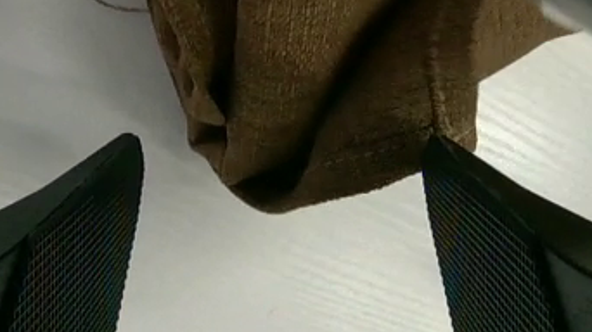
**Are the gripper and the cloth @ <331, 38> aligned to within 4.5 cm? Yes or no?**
Yes

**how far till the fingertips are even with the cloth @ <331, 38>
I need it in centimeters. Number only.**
2

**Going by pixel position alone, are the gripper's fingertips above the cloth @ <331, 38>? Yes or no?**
No

